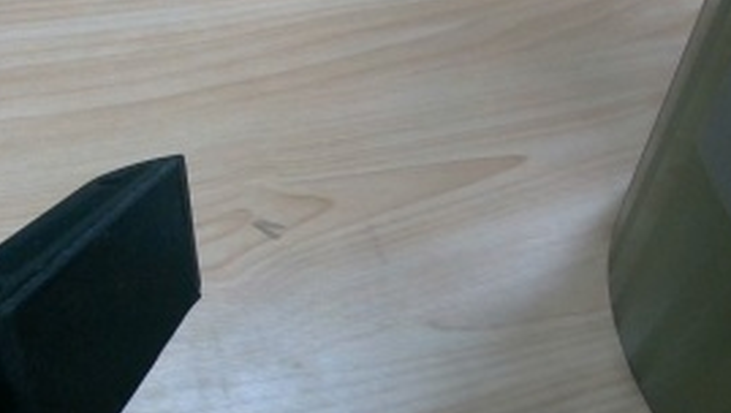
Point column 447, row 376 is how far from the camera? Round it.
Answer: 16 centimeters
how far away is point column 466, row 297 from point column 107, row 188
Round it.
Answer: 12 centimeters
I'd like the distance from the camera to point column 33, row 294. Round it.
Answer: 6 centimeters
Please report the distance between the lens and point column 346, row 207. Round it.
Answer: 20 centimeters
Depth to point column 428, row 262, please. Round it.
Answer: 18 centimeters
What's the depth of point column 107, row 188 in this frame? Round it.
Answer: 8 centimeters
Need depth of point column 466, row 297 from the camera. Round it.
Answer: 18 centimeters
